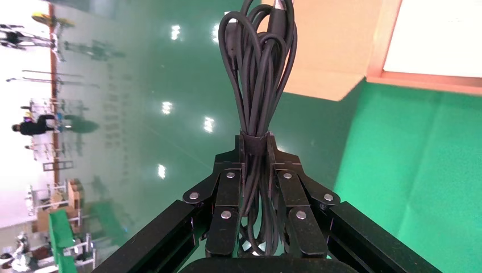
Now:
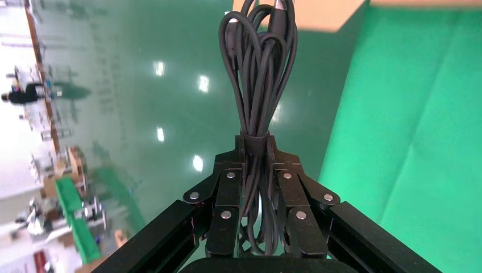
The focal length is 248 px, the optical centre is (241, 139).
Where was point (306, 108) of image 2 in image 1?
[309, 163]
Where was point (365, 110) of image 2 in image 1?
[363, 170]
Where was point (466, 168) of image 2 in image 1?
[457, 230]
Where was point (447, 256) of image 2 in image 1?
out of view
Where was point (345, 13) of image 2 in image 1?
[344, 86]
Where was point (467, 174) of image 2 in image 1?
[459, 237]
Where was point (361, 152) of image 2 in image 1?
[361, 208]
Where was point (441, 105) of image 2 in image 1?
[430, 171]
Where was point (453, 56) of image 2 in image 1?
[436, 130]
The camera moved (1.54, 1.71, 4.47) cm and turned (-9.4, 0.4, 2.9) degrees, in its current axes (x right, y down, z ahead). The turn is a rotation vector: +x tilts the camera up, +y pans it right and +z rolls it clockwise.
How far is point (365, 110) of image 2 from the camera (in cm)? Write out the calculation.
Same point in image 1: (363, 170)
Lens distortion: small
With the camera's turn undone = (363, 170) rotated by (9.4, -0.4, -2.9) degrees = (361, 123)
Parallax in y = 123 - 110 = 13 px
Pixels from centre = 123 - 139 = -16 px
Depth = (focal length * move down - pixels from centre * move ahead) / parallax = (248 * 1.71 - (-16) * 4.47) / 13 = (424.08 - (-71.52)) / 13 = 495.6 / 13 = 38.1 cm
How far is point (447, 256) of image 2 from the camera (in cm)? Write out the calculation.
Same point in image 1: out of view, so can't triangulate
Estimated depth ~ 35.3 cm
